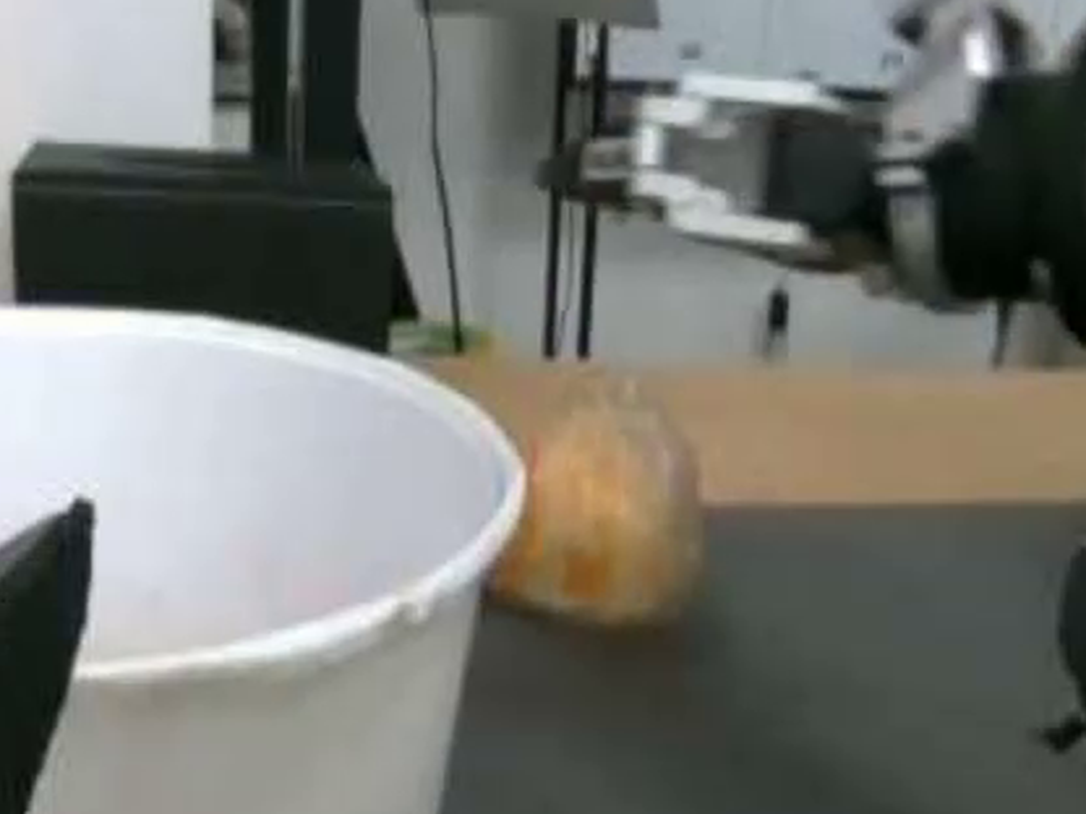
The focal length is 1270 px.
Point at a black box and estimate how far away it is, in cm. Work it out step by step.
Pixel: (191, 233)
Endpoints: (14, 216), (393, 261)
Size in pixels = sqrt((393 - 14)^2 + (261 - 216)^2) = 382 px
Real size: about 20.0 cm
Distance = focal length * real size / size in pixels = 1270 * 20.0 / 382 = 66.5 cm
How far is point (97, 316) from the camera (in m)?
0.415
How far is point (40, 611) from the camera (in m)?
0.119
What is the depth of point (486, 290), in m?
3.128
